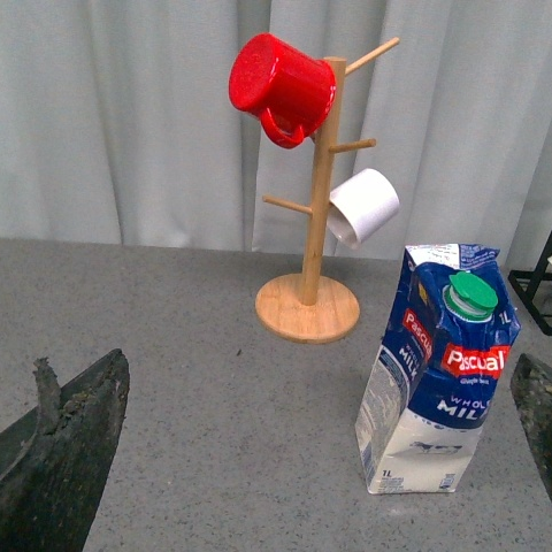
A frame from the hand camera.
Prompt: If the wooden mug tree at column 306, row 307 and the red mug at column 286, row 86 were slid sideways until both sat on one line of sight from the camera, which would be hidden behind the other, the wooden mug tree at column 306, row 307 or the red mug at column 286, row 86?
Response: The wooden mug tree

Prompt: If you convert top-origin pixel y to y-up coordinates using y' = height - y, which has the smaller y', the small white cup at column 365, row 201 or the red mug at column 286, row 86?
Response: The small white cup

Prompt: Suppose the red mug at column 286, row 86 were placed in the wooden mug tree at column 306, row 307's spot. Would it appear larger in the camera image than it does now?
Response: No

